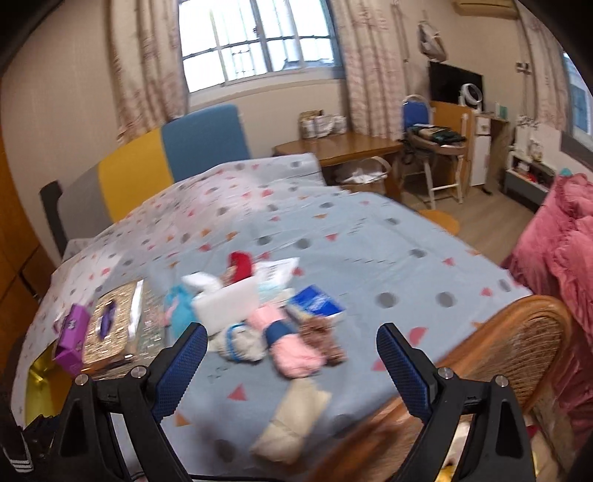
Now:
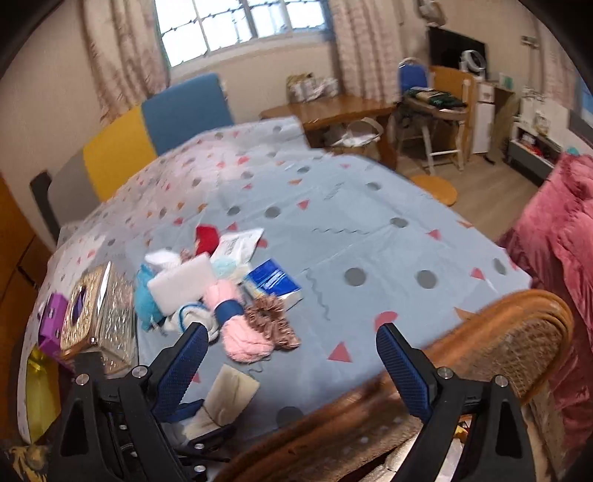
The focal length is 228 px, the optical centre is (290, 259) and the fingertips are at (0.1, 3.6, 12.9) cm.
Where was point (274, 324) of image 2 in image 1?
[325, 341]
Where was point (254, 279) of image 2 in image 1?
[298, 303]
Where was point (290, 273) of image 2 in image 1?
[333, 297]
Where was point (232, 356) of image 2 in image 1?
[287, 371]
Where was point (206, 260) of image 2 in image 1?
[252, 284]
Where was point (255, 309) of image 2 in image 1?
[307, 328]
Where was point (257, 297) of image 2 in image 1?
[303, 318]
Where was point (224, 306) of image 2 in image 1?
[274, 326]
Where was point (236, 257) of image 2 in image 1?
[277, 283]
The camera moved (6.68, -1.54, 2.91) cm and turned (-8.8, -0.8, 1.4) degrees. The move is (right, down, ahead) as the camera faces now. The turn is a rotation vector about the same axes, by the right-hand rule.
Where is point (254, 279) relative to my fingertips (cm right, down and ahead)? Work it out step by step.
In image 1: (298, 303)
Lens distortion: small
With the camera's turn undone = (298, 303) rotated by (8.8, 0.8, -1.4) degrees = (302, 267)
Parallax in x = 302 - 254 = 48 px
Pixels from centre = 302 - 290 = 12 px
Depth = (focal length * move right - pixels from centre * move ahead) / parallax = (228 * 6.68 - 12 * 2.91) / 48 = (1523.04 - 34.92) / 48 = 1488.12 / 48 = 31.0 cm
Right of the camera ~ -5.1 cm
Down from the camera ~ 2.8 cm
Offset = (right, down, depth) - fingertips = (-5.1, 2.8, 31.0) - (0.1, 3.6, 12.9) = (-5.2, -0.8, 18.1) cm
Between the fingers? no
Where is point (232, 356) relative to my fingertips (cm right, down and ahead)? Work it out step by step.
In image 1: (287, 371)
Lens distortion: too large to triangulate
Depth ~ 23.0 cm
Right of the camera ~ -6.4 cm
Down from the camera ~ 10.7 cm
Offset = (right, down, depth) - fingertips = (-6.4, 10.7, 23.0) - (0.1, 3.6, 12.9) = (-6.5, 7.1, 10.1) cm
Between the fingers? no
